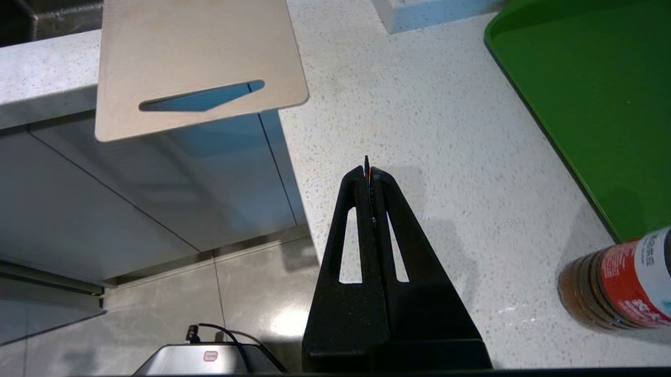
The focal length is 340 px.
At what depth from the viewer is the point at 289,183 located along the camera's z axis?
76.6cm

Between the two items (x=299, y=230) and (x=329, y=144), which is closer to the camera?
(x=329, y=144)

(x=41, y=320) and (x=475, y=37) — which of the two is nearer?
(x=475, y=37)

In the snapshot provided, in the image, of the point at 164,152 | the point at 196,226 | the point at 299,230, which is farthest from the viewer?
the point at 299,230

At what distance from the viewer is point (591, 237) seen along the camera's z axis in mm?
327

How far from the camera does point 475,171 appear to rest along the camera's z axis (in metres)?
0.359

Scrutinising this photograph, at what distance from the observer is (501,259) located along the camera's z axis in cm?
31.8

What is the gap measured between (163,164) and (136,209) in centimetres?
18.0

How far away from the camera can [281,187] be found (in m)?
0.780

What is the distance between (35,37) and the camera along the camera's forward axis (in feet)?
2.568

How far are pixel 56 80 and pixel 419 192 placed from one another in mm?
449

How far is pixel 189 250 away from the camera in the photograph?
3.242 feet

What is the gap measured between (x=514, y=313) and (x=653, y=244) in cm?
12.2

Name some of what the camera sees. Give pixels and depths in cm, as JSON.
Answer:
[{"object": "green mat", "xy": [594, 99], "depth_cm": 39.7}, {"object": "brown bottle", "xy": [620, 286], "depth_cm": 23.4}]

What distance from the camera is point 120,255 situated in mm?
875

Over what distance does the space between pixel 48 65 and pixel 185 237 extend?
55.6 centimetres

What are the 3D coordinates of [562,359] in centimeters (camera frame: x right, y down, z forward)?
(19.2, 14.5, 28.1)

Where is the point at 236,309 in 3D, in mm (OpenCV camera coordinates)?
(-309, 379, 1056)
